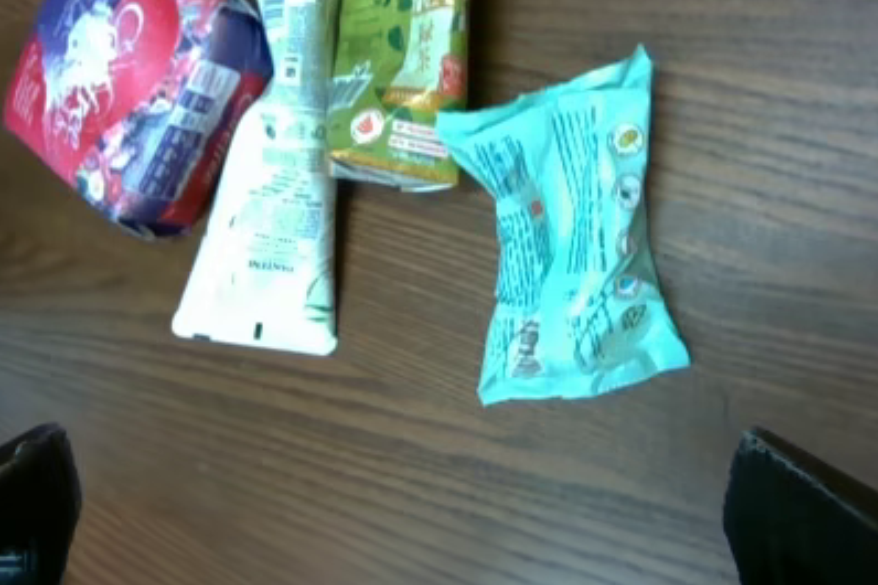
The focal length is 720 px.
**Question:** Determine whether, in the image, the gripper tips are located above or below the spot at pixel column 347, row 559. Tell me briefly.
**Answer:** The gripper tips appear above the spot at pixel column 347, row 559 in the image.

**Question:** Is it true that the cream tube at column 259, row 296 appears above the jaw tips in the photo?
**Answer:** Yes.

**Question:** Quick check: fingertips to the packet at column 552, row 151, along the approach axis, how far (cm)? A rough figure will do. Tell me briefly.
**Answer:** Looks like 18 cm.

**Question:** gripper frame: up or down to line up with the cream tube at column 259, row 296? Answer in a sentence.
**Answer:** You'd move down.

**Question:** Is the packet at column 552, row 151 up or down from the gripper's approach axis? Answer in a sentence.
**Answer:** Move down.

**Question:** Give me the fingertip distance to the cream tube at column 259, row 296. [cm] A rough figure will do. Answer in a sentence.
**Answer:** I'd put it at 25 cm.

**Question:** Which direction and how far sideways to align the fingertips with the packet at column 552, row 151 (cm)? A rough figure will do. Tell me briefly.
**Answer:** About 6 cm to the right.

